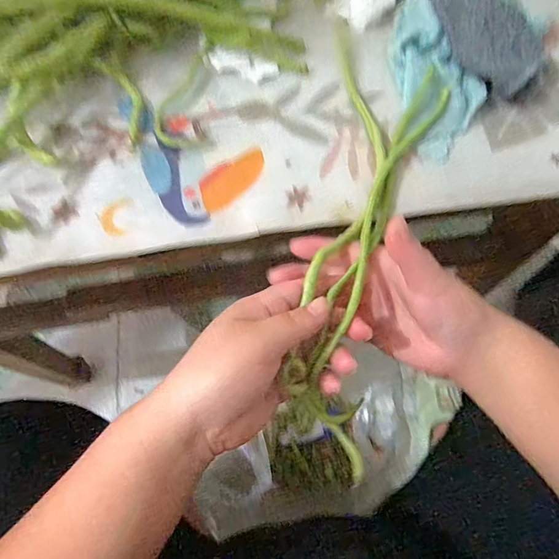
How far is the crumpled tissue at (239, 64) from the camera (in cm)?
37.2
